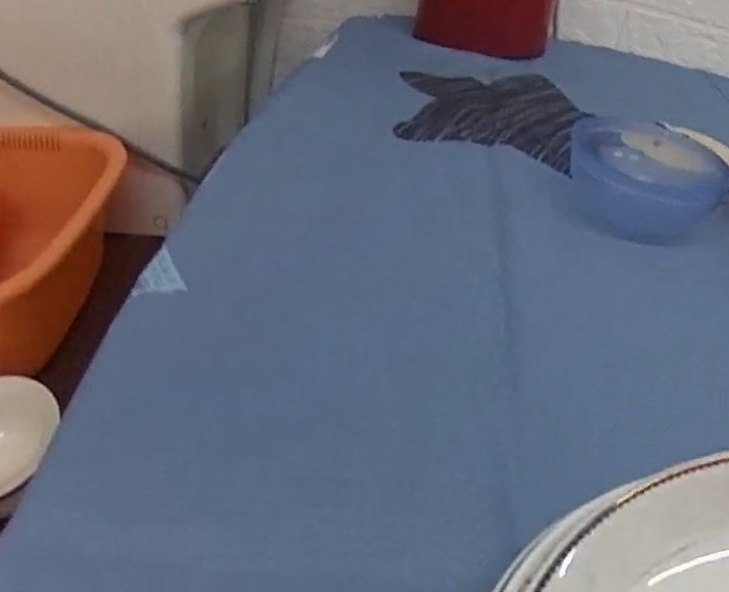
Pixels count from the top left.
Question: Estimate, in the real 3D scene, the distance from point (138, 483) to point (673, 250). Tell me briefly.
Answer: Roughly 31.9 cm.

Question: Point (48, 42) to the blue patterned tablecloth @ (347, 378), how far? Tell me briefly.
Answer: Best guess: 51.5 cm.

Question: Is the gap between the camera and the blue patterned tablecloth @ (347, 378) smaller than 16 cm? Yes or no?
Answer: no

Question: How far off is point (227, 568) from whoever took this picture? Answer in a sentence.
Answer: It's about 22.3 cm away.

